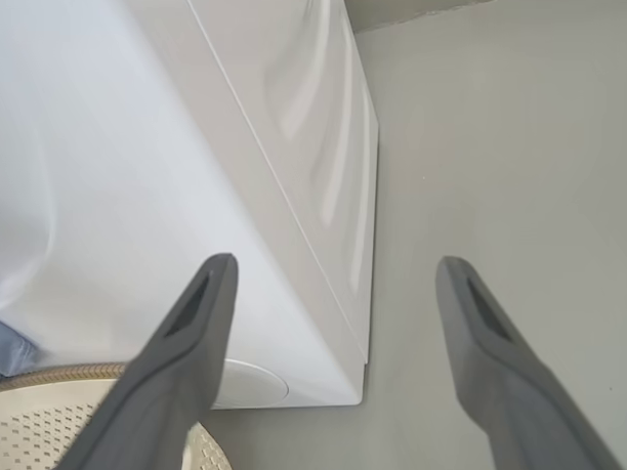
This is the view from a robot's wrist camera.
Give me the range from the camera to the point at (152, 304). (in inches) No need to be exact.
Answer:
About 14 inches from the camera.
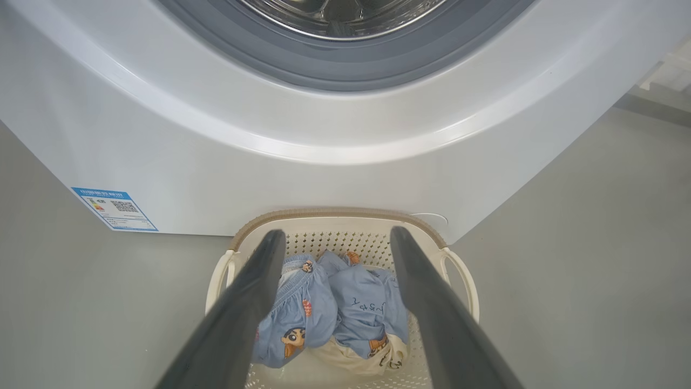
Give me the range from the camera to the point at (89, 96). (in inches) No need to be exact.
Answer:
About 8 inches from the camera.
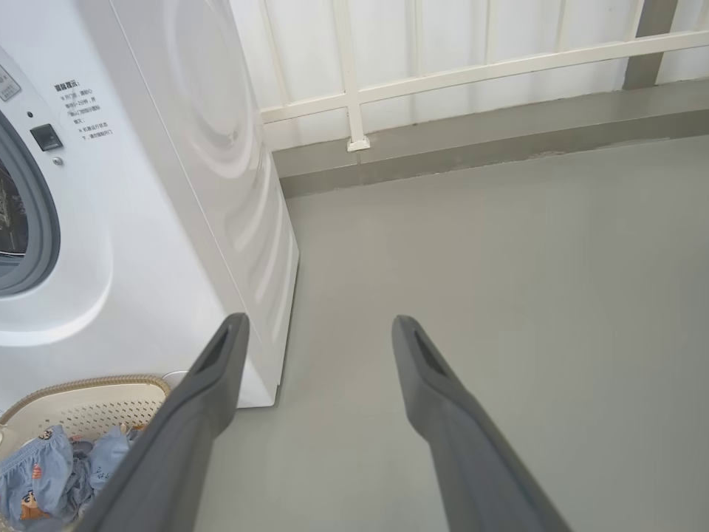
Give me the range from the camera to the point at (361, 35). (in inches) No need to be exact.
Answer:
About 40 inches from the camera.
